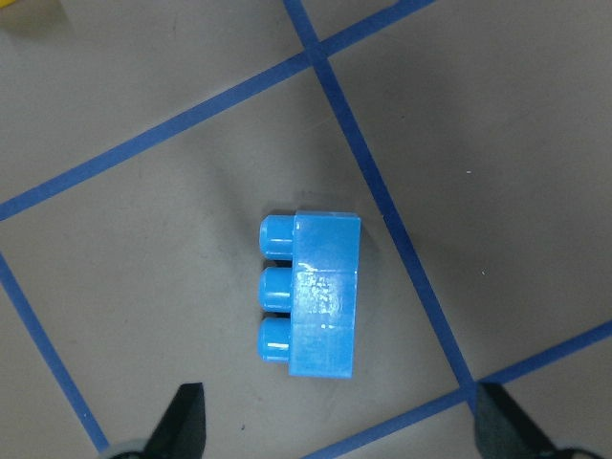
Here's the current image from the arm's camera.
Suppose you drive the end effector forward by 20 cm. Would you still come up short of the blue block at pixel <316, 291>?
no
